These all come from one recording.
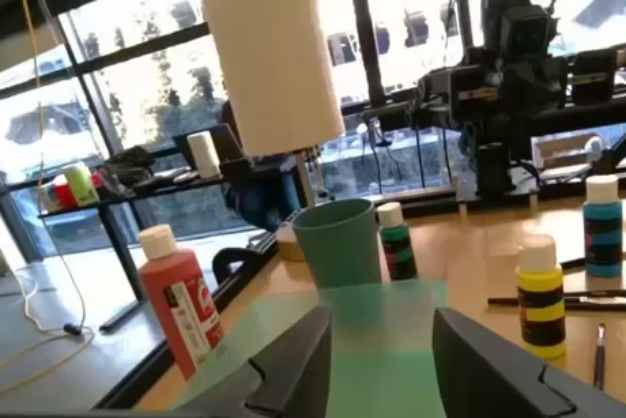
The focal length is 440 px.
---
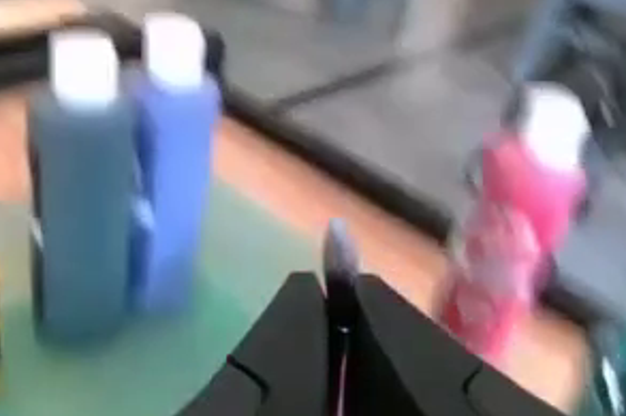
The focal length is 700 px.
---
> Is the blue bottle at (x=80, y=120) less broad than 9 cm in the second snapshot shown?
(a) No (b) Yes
b
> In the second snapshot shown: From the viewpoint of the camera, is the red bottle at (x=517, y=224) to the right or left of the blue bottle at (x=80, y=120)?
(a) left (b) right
b
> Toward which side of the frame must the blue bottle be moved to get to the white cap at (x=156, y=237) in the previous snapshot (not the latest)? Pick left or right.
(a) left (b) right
a
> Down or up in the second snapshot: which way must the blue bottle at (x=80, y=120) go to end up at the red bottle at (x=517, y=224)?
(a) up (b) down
b
